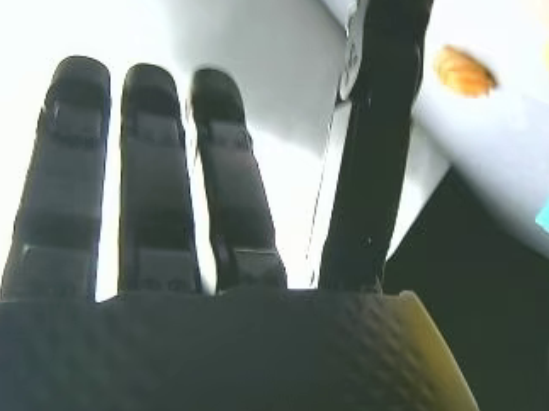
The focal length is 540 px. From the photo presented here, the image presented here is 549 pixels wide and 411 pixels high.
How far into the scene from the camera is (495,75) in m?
0.299

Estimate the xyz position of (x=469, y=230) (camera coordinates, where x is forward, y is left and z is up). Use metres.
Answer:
(0.743, -0.279, -0.035)

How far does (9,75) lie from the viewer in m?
0.306

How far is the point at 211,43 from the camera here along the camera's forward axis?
1.187 feet

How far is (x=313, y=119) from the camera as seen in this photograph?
1.472 feet

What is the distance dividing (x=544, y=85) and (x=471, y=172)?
1.078 ft

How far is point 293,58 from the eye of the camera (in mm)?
409

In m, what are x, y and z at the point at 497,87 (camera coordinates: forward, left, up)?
(0.314, -0.133, 0.071)

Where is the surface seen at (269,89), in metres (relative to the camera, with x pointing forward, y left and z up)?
(0.408, 0.002, 0.085)

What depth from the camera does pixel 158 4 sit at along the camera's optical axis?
0.330 metres

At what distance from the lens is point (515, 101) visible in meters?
0.315

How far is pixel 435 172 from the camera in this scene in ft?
2.053

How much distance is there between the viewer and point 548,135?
1.072ft

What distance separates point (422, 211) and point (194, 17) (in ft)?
1.485

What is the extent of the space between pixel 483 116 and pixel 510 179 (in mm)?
135
